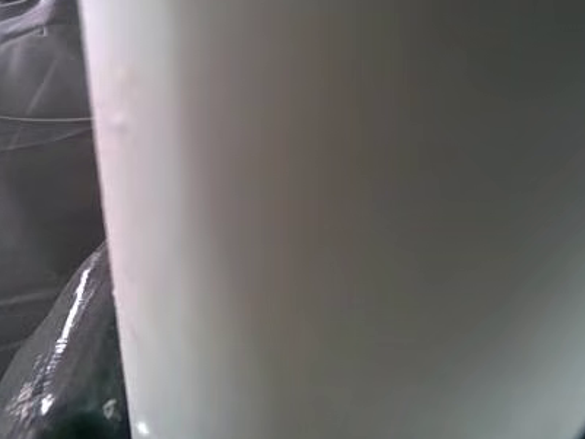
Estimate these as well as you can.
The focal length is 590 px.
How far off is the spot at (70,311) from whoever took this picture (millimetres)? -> 68 mm
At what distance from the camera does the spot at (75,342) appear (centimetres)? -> 6.4 cm
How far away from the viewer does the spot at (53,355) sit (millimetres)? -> 64 mm
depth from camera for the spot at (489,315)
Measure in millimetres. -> 56 mm
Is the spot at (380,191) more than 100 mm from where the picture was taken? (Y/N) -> N
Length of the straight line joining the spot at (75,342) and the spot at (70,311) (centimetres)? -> 0.6 cm
